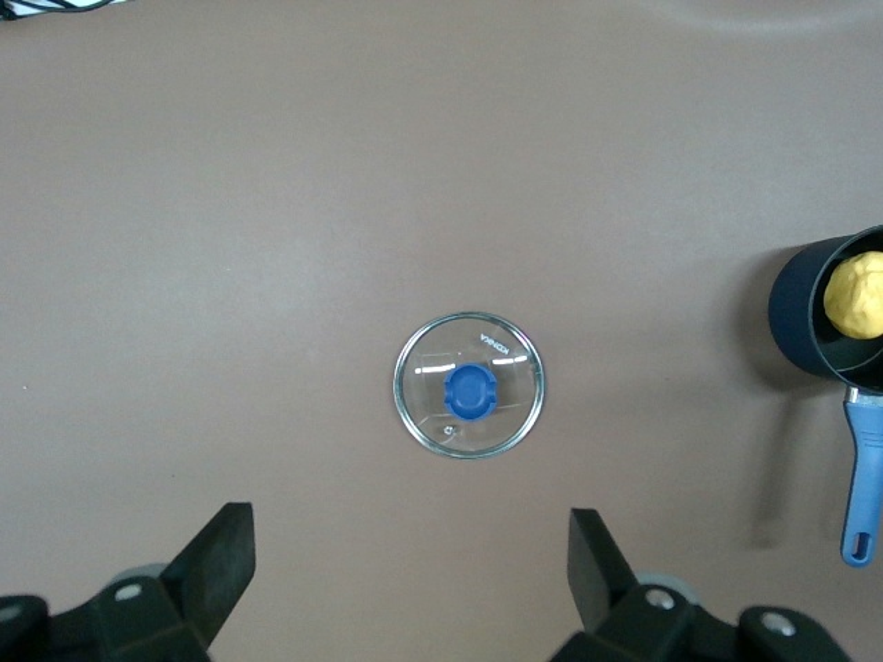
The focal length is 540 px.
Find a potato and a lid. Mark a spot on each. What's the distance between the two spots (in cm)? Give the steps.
Potato: pixel (856, 293), depth ≈ 51.0 cm
Lid: pixel (469, 385), depth ≈ 57.4 cm
Offset in the image plane ≈ 38.2 cm
Depth offset = 57.4 − 51.0 = 6.4 cm
Straight-line distance = √(offset in the image plane² + depth offset²) = √(38.2² + 6.4²) = 38.7 cm
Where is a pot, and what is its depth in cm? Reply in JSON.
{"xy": [807, 311], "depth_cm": 51.8}
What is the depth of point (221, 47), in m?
0.605
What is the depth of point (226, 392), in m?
0.632
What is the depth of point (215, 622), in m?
0.125
